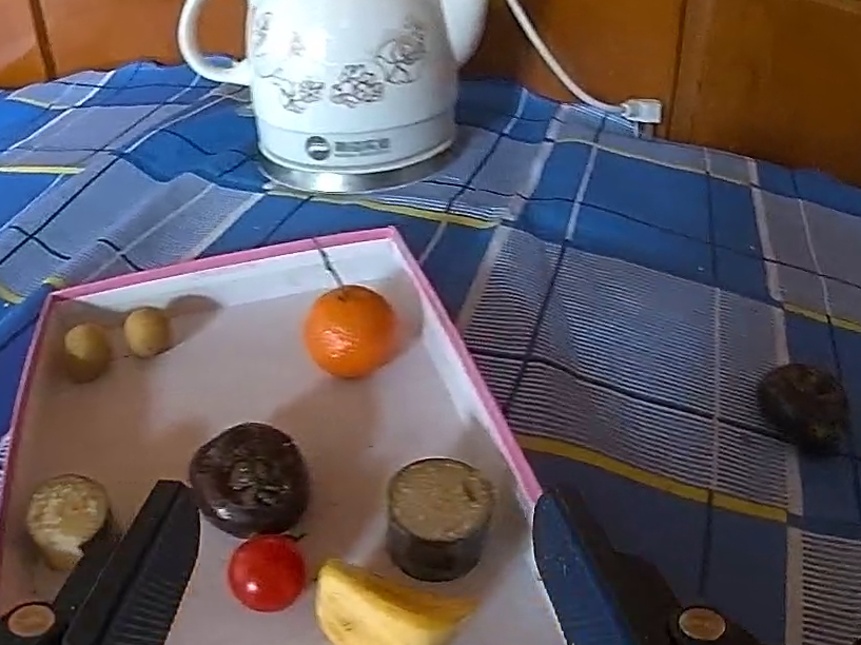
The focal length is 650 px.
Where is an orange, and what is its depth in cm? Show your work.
Position in the image: (350, 330)
Endpoints: (316, 366), (385, 297)
Span in the image = sqrt((385 - 316)**2 + (366 - 297)**2) = 98 px
True span ~ 4.2 cm
Depth = focal length * true span / span in the image = 650 * 4.2 / 98 = 27.9 cm
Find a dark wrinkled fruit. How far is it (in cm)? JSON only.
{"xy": [249, 475], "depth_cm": 22.0}
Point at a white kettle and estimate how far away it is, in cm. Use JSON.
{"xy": [341, 71], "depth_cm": 38.7}
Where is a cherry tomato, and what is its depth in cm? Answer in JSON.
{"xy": [268, 570], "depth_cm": 19.3}
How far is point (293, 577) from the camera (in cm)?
19.5
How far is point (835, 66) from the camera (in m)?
0.414
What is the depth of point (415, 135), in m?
0.427
